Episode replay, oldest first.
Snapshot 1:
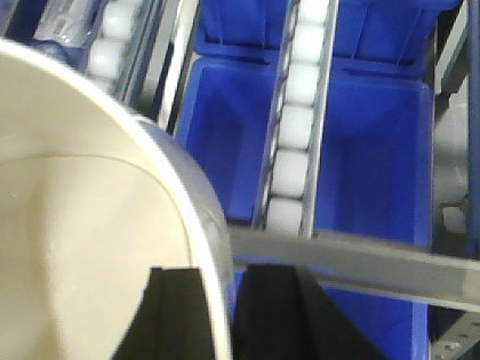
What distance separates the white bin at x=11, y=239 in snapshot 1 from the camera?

About 18.6 cm

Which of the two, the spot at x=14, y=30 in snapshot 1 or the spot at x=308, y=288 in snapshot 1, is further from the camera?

The spot at x=14, y=30 in snapshot 1

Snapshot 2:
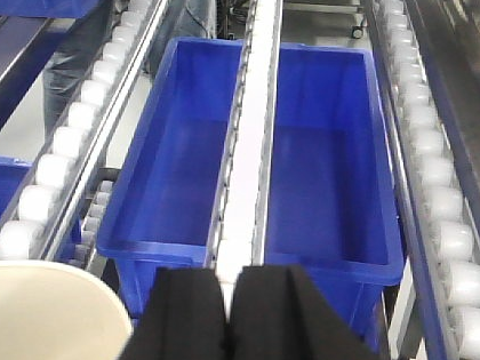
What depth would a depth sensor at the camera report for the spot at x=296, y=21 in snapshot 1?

About 43.5 cm

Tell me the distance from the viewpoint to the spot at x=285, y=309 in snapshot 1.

About 9.9 cm

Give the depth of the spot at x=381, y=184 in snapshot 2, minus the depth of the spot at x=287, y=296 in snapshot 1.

66.1 cm

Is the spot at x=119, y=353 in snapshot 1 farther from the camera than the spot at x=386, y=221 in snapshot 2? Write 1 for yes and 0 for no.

0

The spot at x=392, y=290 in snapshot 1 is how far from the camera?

About 38.6 cm

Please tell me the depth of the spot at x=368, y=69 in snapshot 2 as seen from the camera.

About 93.4 cm

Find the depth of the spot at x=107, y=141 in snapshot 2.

About 50.4 cm

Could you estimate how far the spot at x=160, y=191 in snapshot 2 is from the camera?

About 89.7 cm

